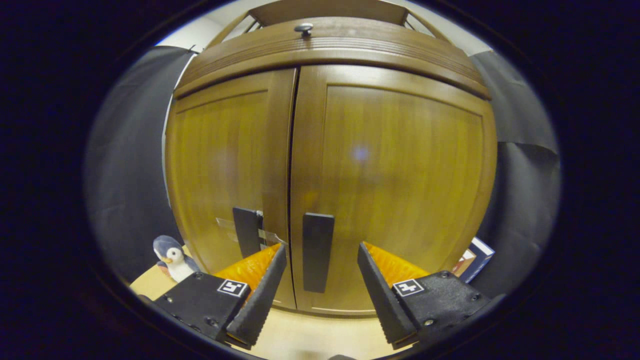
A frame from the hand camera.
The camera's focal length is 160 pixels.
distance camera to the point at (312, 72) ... 14.1 cm
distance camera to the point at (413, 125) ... 13.8 cm
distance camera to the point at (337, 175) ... 16.6 cm
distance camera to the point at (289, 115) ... 15.8 cm
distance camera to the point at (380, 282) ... 7.6 cm
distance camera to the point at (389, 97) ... 13.5 cm
